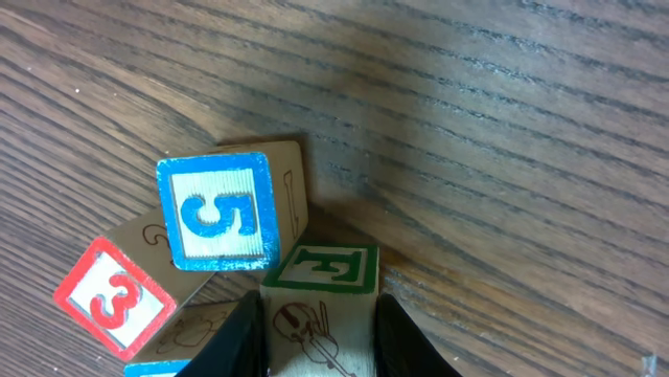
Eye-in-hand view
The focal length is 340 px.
From the viewpoint of this shot, is pixel (531, 59) under 130 millimeters away? Reply YES or NO. Answer: YES.
From the viewpoint of this shot, is pixel (571, 309) under 40 millimeters away? Reply YES or NO. Answer: NO.
From the viewpoint of this shot, is pixel (46, 236) under 240 millimeters away? Reply YES or NO. Answer: YES.
